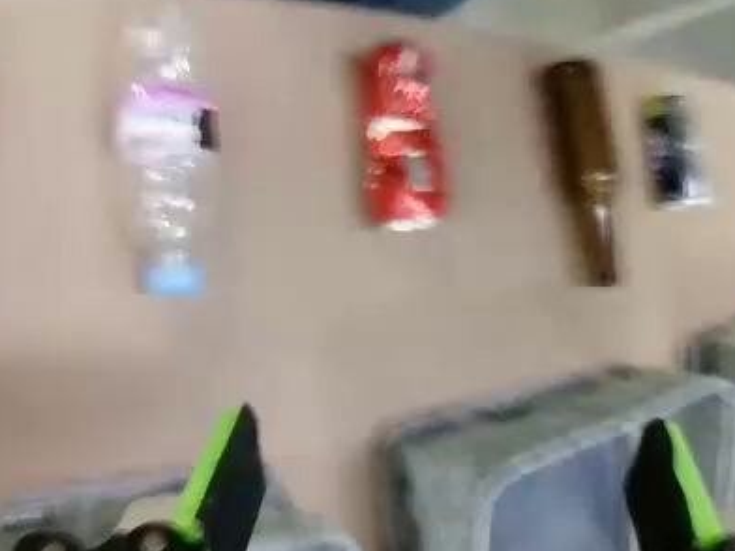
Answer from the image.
> If the red can at (402, 162) stays put, which way does the silvery-grey can at (668, 148) go to reach it, right or left?
Left.
> Would the red can at (402, 162) be too wide for fingers opened to 0.03 meters?
Yes.
